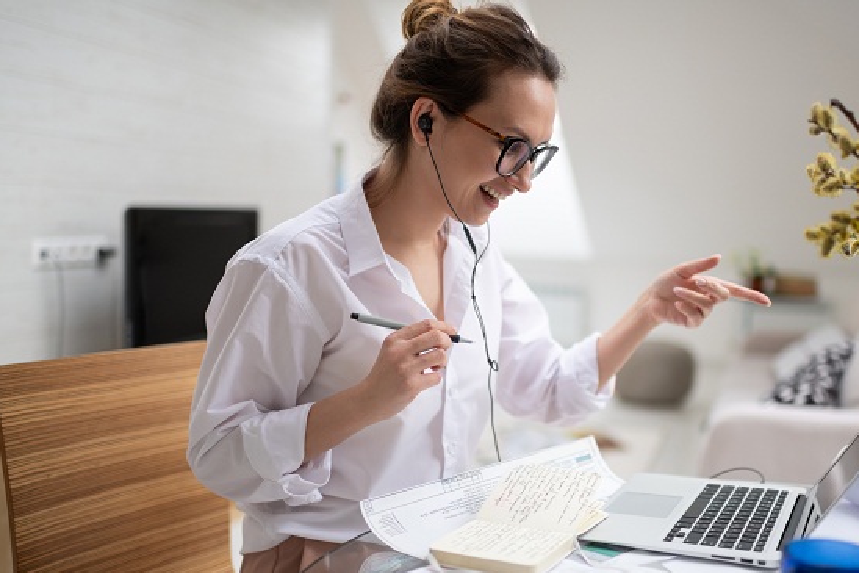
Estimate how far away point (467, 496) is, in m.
1.14
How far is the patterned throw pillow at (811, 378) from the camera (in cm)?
346.7
